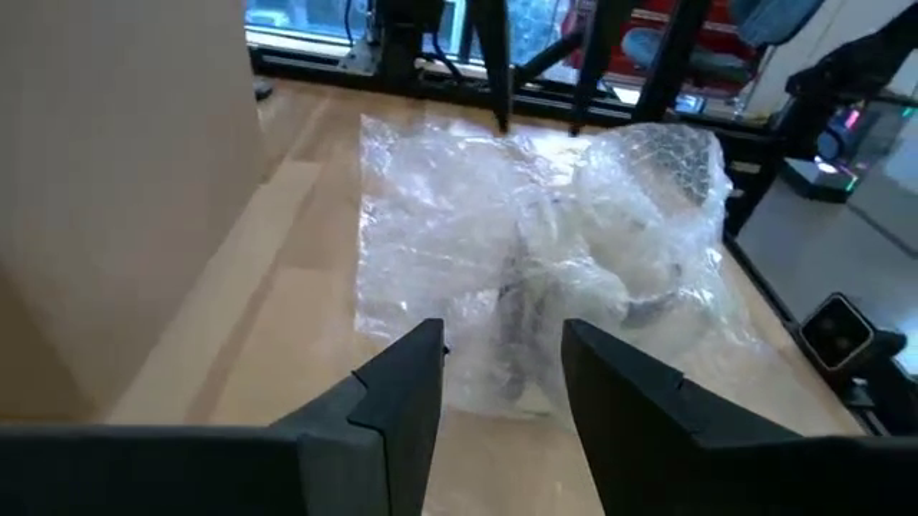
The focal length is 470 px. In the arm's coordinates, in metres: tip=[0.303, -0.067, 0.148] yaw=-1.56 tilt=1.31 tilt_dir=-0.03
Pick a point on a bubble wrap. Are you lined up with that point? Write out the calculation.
Bubble wrap: pixel (613, 209)
Going straight down, the gripper lands: below the picture
Error right in the picture ≈ 0.072 m
Error up in the picture ≈ 0.135 m
Picture right, in the arm's axes = (cos(yaw), sin(yaw)) = (cos(-1.56), sin(-1.56)) = (0.011, -1.000)
Picture up, in the arm's axes = (-sin(yaw), cos(yaw)) = (1.000, 0.011)
Move = error right × picture right + error up × picture up = 0.072 × (0.011, -1.000) + 0.135 × (1.000, 0.011) = (0.136, -0.071) m
Target = tip + move = (0.303, -0.067) + (0.136, -0.071) = (0.439, -0.138) m
Distance to move = √(0.136² + (-0.071)²) = 0.153 m
Lined up (within 0.02 m)? 0.153 ≥ 0.02, so no
